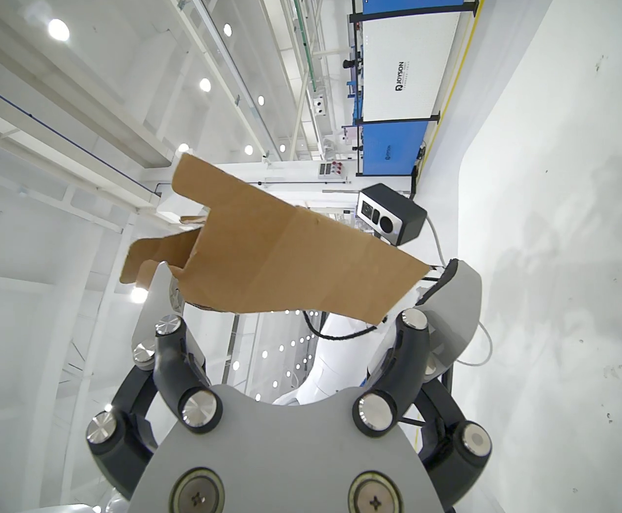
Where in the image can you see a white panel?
[404,60]

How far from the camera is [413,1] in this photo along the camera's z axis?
6.509ft

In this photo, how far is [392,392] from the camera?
2.56 inches

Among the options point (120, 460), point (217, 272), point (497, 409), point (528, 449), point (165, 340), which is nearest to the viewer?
point (120, 460)

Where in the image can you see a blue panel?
(391, 143)

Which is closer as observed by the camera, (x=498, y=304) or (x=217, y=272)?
(x=217, y=272)

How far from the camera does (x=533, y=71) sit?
274mm

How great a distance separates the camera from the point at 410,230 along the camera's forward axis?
222mm

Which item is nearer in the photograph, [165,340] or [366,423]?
[366,423]

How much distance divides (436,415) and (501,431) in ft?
1.164

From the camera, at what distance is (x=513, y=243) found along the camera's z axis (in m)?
0.322

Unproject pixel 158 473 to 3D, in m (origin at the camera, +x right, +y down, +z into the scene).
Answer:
(-0.032, 0.045, 0.045)

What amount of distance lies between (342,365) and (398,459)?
1.055 feet

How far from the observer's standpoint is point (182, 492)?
0.145 ft

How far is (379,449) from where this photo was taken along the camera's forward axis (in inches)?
2.07

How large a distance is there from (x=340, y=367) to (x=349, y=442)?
1.061ft

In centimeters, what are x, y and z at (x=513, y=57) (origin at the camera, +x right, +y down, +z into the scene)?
(130.1, -126.9, 138.2)

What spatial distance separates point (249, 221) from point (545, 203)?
33.0 centimetres

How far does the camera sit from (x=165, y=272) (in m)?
0.110
